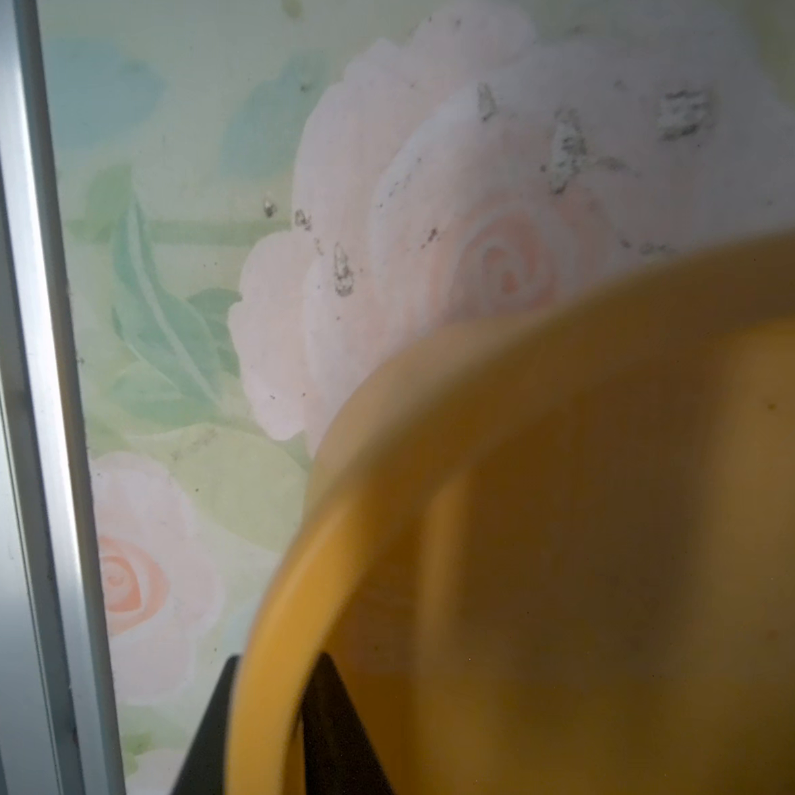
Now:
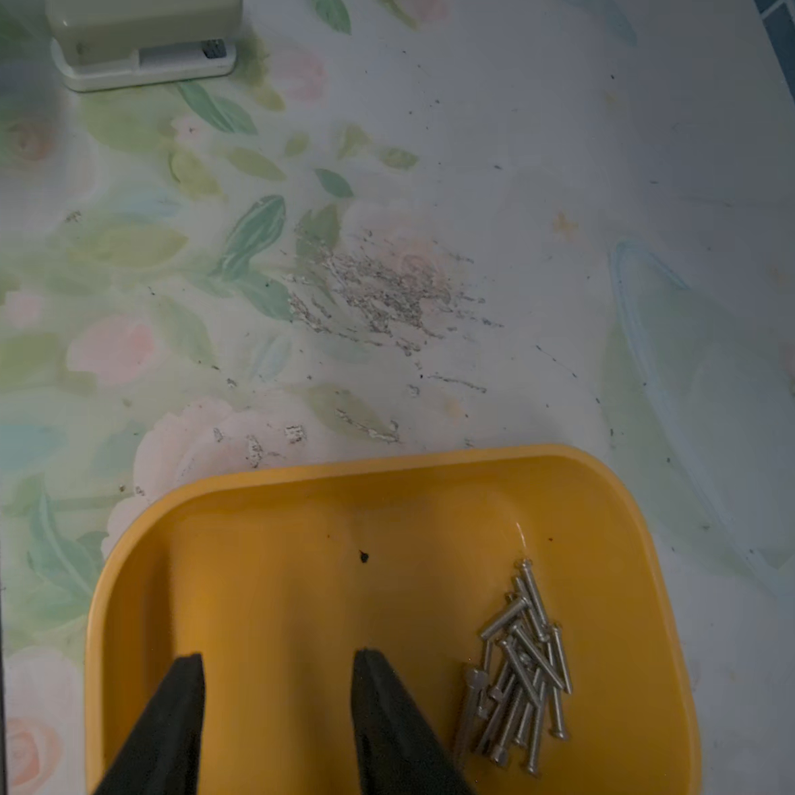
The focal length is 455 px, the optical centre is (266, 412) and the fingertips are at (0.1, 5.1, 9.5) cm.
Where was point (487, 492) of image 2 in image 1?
out of view
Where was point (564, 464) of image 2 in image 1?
out of view
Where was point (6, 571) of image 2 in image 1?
[82, 334]
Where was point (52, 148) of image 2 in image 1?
out of view
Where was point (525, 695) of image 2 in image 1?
out of view
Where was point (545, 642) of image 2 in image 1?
out of view
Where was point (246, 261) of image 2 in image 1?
out of view
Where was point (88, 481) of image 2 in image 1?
[209, 188]
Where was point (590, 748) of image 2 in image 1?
out of view
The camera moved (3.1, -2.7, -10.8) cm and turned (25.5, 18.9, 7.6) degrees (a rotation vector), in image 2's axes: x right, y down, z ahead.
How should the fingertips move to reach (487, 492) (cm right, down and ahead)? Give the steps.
Same point in image 1: out of view, so can't triangulate
Depth ≈ 26.6 cm
Right of the camera ≈ 12.9 cm
Down from the camera ≈ 4.3 cm
From the fingertips = (right, down, depth) - fingertips = (12.9, 4.3, 26.6) - (0.1, 5.1, 9.5) = (12.8, -0.8, 17.1) cm
Between the fingers? no
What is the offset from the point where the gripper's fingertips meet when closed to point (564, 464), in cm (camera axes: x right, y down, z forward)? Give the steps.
Same point in image 1: out of view, so can't triangulate
Depth ≈ 22.4 cm
Right of the camera ≈ 14.7 cm
Down from the camera ≈ 2.3 cm
From the fingertips = (right, down, depth) - fingertips = (14.7, 2.3, 22.4) - (0.1, 5.1, 9.5) = (14.6, -2.8, 12.9) cm
Between the fingers? no
